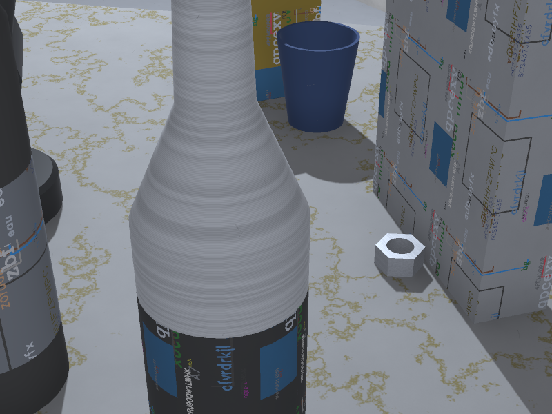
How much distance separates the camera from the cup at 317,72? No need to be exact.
0.77 m.
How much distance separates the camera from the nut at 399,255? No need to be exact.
0.61 m.
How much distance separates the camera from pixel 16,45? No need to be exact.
0.62 m.
